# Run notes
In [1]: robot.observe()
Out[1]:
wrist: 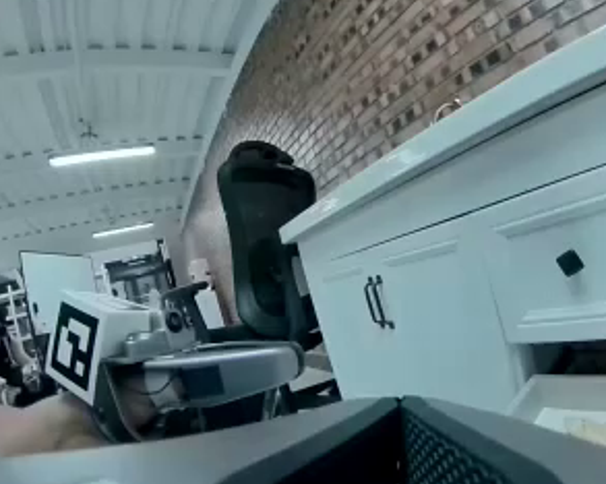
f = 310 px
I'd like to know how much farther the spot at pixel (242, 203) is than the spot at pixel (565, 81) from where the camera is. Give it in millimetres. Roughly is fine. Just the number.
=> 889
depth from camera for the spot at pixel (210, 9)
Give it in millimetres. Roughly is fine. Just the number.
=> 2227
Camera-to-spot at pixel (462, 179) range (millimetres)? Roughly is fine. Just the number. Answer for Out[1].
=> 442
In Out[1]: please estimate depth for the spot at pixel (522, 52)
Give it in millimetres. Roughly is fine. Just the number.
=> 619
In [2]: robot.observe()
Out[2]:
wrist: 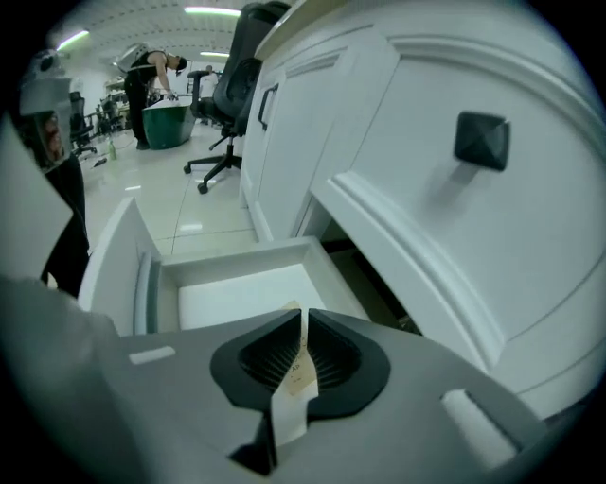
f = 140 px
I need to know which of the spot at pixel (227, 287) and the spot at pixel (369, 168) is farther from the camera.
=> spot at pixel (227, 287)
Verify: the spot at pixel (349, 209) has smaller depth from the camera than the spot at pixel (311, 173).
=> yes
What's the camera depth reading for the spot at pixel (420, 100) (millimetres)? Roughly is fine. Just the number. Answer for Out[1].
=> 974
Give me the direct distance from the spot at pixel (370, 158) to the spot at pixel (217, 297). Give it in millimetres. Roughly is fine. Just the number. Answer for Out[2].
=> 253
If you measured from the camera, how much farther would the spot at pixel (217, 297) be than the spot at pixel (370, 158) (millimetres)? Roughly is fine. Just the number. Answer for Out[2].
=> 74
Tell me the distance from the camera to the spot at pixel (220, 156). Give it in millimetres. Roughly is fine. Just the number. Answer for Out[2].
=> 936
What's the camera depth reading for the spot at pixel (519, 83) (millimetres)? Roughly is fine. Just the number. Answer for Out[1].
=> 289
